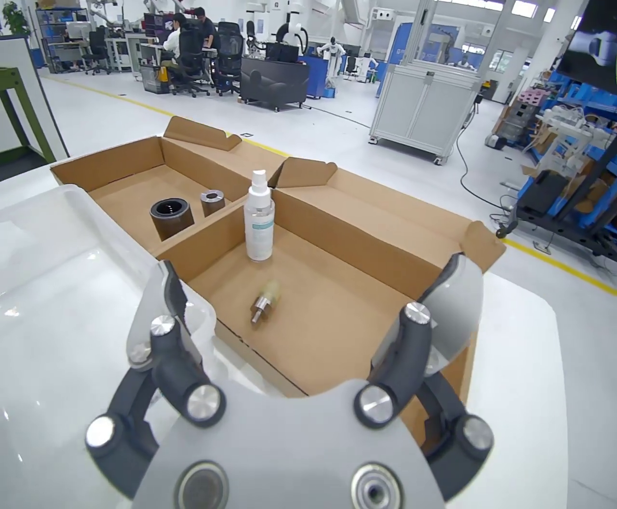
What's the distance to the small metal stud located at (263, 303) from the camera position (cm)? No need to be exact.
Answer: About 28 centimetres.
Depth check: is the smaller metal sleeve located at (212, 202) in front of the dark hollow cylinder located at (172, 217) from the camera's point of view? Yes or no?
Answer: no
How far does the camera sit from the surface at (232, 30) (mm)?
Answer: About 3337 millimetres.
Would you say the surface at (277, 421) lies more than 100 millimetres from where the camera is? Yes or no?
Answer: no
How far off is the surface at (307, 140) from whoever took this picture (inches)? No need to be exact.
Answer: Somewhere near 105 inches.
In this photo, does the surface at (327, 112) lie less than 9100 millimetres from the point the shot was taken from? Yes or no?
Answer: yes
